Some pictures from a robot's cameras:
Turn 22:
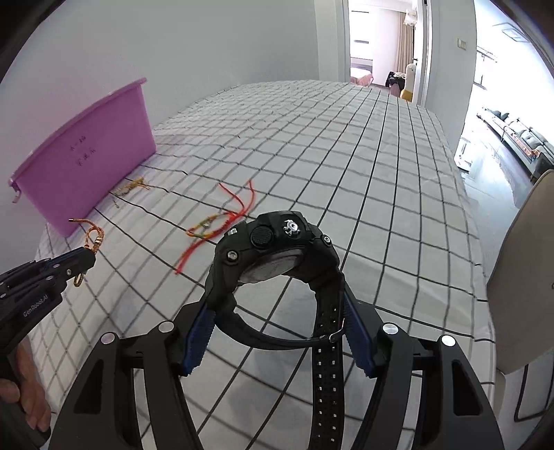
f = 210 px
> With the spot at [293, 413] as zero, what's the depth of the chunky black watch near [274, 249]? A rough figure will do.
-0.02 m.
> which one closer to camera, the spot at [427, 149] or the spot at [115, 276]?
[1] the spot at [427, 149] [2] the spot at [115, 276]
[2]
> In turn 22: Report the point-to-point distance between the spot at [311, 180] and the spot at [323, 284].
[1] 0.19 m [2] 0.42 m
[1]
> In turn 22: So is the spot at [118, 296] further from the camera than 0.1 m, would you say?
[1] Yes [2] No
[1]
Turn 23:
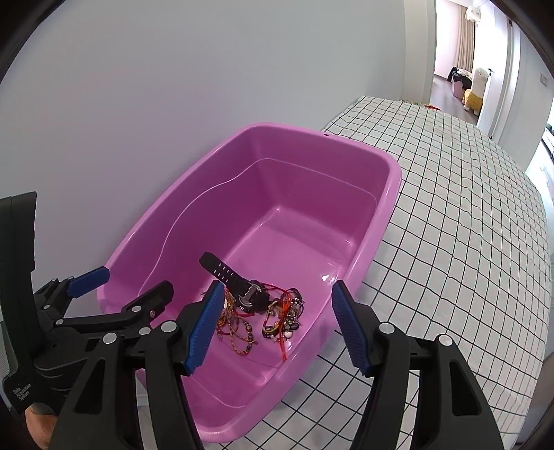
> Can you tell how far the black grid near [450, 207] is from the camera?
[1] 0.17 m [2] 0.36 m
[2]
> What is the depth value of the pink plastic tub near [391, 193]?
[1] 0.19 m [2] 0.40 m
[1]
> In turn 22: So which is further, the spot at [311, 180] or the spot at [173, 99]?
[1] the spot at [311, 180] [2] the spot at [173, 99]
[2]
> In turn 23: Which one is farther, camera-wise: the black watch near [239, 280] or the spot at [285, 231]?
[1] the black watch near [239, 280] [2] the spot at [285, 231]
[2]
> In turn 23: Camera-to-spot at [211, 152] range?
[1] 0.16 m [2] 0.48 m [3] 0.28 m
[3]
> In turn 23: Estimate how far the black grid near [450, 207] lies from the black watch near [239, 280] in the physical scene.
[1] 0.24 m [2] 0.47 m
[2]
